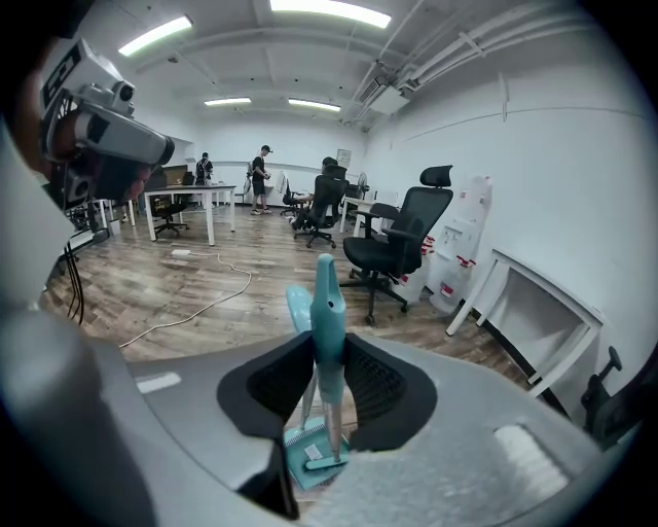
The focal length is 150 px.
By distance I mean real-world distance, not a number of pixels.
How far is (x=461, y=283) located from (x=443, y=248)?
431 millimetres

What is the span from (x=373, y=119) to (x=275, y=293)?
16.539 ft

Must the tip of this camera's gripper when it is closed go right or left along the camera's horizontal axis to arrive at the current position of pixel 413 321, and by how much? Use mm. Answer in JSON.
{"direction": "right", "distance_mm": 697}

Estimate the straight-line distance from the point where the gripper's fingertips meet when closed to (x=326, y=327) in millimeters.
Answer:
14

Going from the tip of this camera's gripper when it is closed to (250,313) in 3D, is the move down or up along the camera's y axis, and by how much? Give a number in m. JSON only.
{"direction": "down", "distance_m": 0.312}

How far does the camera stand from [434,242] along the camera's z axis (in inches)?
66.76

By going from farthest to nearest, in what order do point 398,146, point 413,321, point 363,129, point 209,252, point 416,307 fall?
point 363,129, point 398,146, point 209,252, point 416,307, point 413,321

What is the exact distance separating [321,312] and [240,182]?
5.76 meters

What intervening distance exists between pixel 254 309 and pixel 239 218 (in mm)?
2888

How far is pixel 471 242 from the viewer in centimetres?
120.8

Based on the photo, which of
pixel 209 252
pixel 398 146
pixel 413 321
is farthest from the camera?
pixel 398 146

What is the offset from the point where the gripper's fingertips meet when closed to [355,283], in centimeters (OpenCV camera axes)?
(23.5, 14.6, 117.9)

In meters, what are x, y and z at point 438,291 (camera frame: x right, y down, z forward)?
(1.085, 0.313, 1.325)

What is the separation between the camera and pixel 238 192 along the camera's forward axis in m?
4.50

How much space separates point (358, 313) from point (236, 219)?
124.39 inches

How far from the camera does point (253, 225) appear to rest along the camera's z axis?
2.78 m

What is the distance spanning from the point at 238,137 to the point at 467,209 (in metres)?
5.88

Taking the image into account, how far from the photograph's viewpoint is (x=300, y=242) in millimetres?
2349

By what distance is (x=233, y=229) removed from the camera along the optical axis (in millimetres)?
2348

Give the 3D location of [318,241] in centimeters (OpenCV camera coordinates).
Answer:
(-16.2, -30.3, 250.1)

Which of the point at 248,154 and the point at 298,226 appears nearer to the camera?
the point at 298,226

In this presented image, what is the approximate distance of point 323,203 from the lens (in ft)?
6.80

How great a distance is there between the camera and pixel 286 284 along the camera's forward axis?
133.3 cm

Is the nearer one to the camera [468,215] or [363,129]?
[468,215]

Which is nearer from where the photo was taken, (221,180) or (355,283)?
(355,283)

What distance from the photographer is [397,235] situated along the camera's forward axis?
0.82m

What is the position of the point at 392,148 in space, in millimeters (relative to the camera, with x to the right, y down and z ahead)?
(1388, -2411, 2807)
